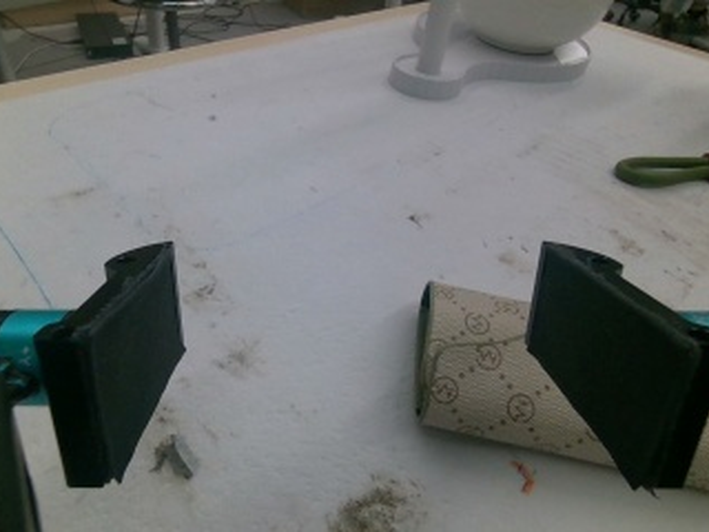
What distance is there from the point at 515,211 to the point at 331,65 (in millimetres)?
225

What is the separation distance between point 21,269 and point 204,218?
8.5cm

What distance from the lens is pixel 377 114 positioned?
14.06 inches

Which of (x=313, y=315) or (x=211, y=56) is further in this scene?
(x=211, y=56)

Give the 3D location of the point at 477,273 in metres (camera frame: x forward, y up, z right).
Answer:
(0.239, -0.004, 0.059)

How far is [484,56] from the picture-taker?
438 millimetres

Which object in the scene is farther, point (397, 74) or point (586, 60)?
point (586, 60)

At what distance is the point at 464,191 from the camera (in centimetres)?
29.3

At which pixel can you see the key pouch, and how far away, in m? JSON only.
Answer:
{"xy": [486, 375], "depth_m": 0.159}

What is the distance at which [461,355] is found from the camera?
0.161 metres

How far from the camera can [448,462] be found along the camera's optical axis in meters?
0.165

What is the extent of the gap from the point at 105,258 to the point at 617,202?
0.955 ft

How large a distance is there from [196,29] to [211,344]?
2720 mm

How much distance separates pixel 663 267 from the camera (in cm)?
26.4

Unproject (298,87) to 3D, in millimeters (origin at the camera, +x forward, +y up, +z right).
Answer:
(375, 140, -45)

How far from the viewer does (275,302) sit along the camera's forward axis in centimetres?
20.5

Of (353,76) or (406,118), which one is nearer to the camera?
(406,118)

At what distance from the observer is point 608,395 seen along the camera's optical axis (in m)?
0.085
